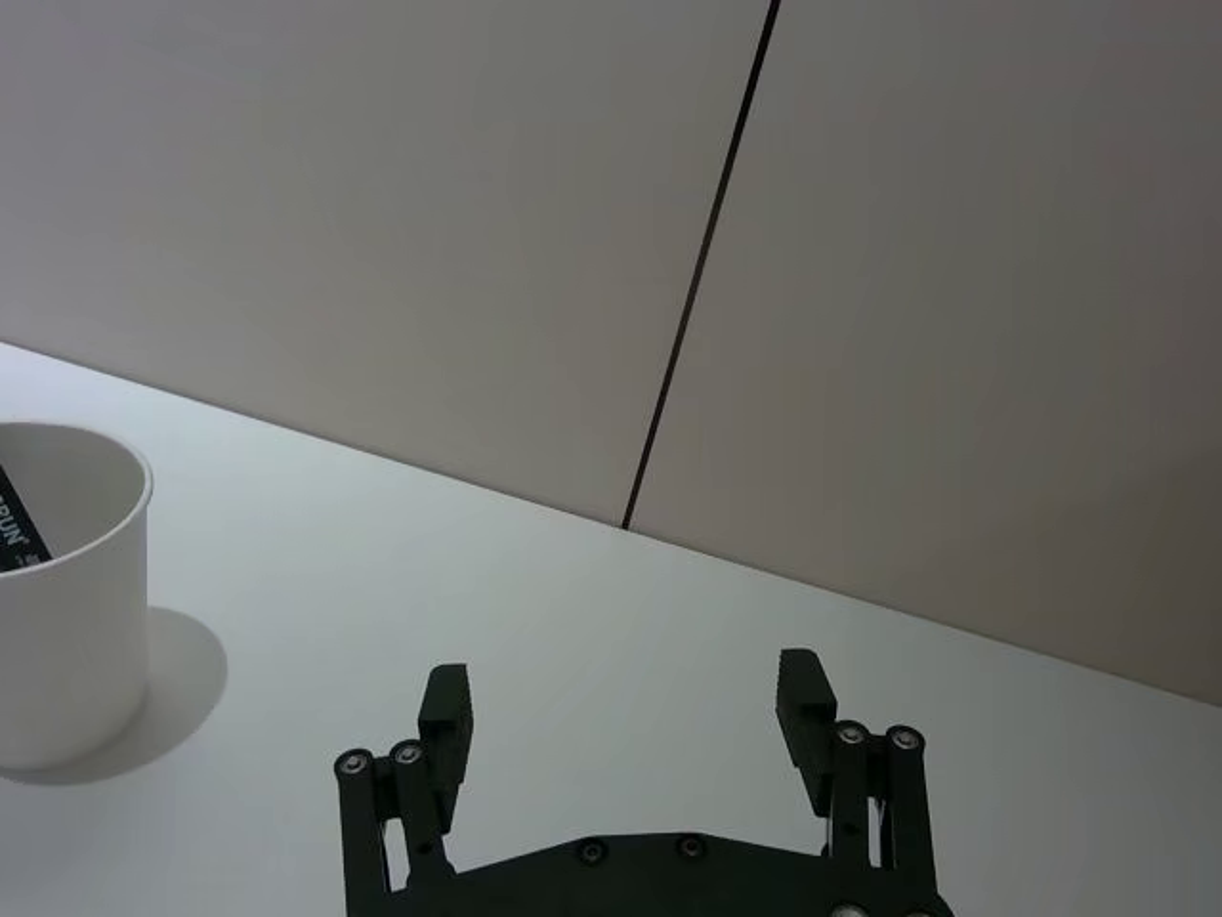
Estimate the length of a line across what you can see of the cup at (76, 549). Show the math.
True span ~ 13.1 cm
Edge pixels: (76, 428), (76, 759)
Span in pixels = 759 - 428 = 331 px
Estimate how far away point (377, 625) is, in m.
0.387
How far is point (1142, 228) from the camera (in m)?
0.340
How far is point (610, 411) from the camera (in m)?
0.452
